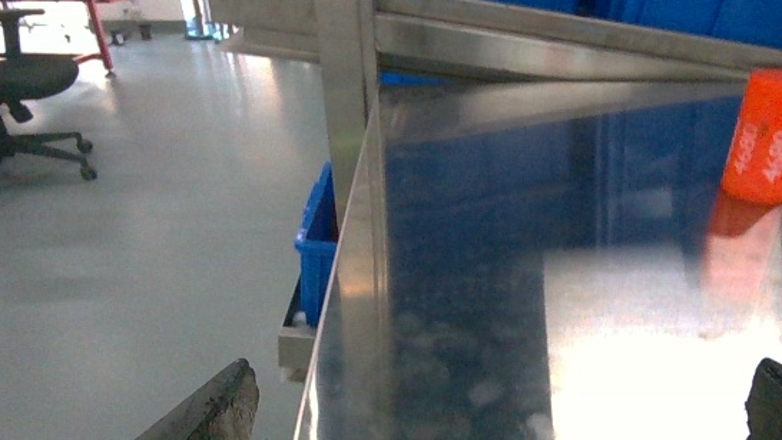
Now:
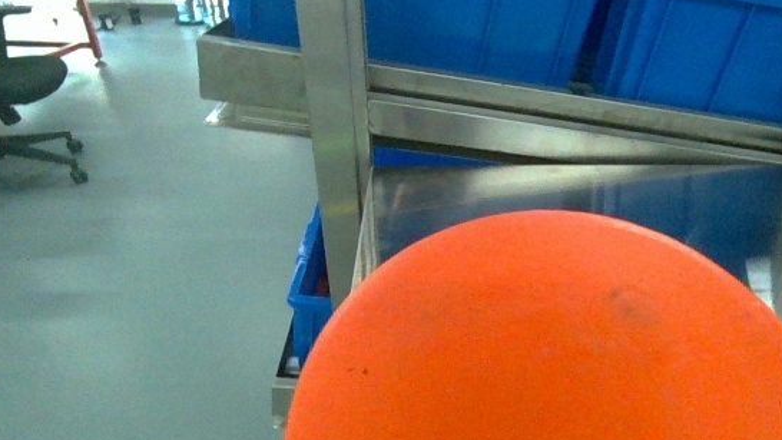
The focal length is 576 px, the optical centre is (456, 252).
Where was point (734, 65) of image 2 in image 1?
out of view
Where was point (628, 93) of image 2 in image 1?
[631, 19]
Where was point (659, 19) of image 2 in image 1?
out of view
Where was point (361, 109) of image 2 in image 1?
[368, 22]
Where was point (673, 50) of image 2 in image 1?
out of view
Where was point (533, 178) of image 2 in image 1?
[538, 91]
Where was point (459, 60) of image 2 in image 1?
out of view
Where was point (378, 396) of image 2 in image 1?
moved
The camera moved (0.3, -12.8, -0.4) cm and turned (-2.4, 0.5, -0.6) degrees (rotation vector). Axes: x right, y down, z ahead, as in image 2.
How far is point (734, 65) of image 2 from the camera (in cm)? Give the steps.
In image 1: out of view, so can't triangulate
Depth ≈ 72.1 cm
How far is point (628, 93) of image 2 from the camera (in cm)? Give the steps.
In image 1: (631, 19)
Lens distortion: small
Without the rotation = (631, 19) rotated by (2.4, -0.5, 0.6) degrees = (631, -7)
Shift in y = -7 - 93 = -100 px
Pixels from centre = -7 - 252 = -259 px
Depth = (focal length · move down - pixels from centre · move ahead) / shift = (576 · (-12.8) - (-259) · (-0.4)) / (-100) = (-7372.8 - 103.6) / (-100) = -7476.4 / (-100) = 74.8 cm
